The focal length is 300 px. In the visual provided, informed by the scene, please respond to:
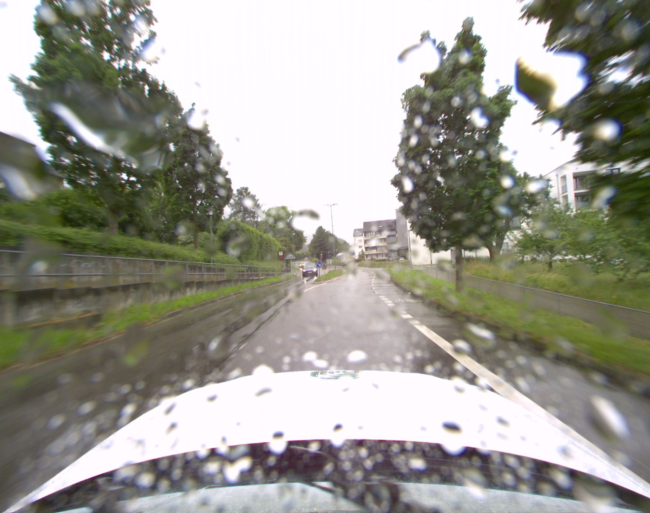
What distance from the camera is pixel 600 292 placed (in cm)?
1553

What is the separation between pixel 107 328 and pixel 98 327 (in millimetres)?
839

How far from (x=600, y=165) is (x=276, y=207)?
251ft

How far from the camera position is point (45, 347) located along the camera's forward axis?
229 inches

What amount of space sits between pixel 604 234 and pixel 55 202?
1288 inches

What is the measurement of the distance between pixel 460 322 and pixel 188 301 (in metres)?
9.96

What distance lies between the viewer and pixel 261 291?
2106cm

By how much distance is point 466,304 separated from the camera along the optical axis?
27.5 feet

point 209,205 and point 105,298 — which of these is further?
point 209,205

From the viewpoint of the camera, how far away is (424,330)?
255 inches

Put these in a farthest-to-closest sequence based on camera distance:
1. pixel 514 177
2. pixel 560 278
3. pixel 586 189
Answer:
pixel 560 278
pixel 514 177
pixel 586 189

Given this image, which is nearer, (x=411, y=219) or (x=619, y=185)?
(x=619, y=185)

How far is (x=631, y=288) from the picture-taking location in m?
15.4

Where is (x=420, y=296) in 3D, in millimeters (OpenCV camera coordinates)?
(3774, 1538, 11819)

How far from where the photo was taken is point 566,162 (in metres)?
5.24

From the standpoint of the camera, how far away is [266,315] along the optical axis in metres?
8.97

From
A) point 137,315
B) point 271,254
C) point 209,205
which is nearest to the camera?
point 137,315

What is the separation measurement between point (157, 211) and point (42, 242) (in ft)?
47.4

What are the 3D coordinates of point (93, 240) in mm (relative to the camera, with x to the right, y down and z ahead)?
(-9007, -620, 11853)

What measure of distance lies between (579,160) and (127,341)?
34.5 feet

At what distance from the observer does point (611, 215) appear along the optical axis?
4457 mm

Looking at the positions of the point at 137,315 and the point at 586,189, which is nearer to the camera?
the point at 586,189

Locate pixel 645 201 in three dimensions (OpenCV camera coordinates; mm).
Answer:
(4230, -723, 3900)
